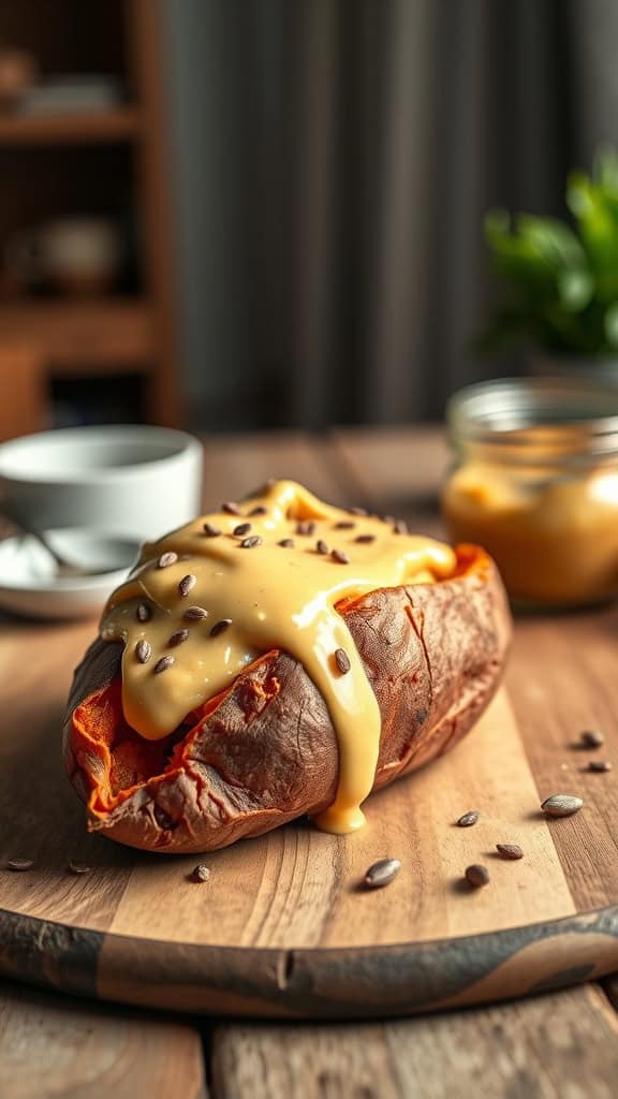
What's the camera's distance to the baked sweet potato?
=> 20.9 inches
